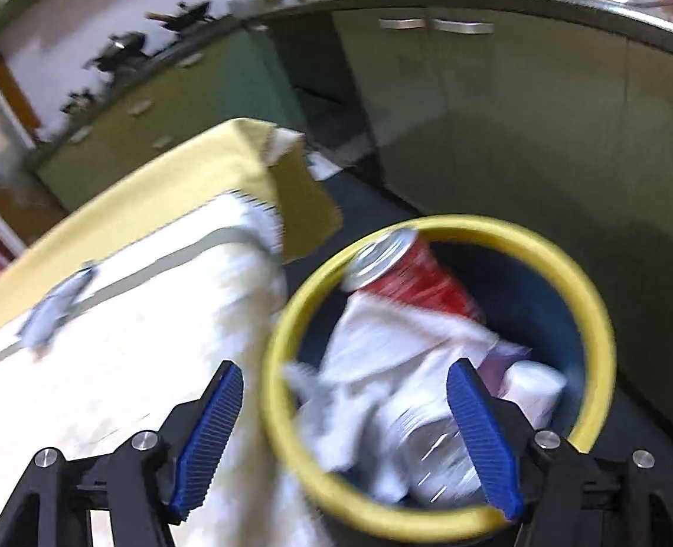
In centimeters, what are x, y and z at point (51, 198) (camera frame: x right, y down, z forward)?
(-145.4, -38.8, 141.2)

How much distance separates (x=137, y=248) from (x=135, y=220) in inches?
2.51

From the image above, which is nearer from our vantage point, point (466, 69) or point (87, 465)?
point (87, 465)

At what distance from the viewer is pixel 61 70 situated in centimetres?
142.7

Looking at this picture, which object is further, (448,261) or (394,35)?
(394,35)

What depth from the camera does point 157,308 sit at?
0.853 feet

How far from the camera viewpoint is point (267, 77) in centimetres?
163.4

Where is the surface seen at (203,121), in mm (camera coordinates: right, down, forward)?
(-659, -753, 1620)

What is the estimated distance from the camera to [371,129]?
3.625 ft

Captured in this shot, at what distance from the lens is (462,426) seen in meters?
0.101

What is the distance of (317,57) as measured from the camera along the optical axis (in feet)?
3.541

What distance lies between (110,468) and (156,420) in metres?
0.152

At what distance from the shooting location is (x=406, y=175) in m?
1.098

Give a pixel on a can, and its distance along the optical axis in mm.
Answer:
(412,273), 237 mm

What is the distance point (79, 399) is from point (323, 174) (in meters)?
1.504

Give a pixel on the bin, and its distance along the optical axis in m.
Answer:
[595,326], 0.186 m

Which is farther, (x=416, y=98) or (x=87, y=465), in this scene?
(x=416, y=98)

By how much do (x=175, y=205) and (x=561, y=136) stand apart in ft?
1.868

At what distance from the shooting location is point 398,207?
129.2cm
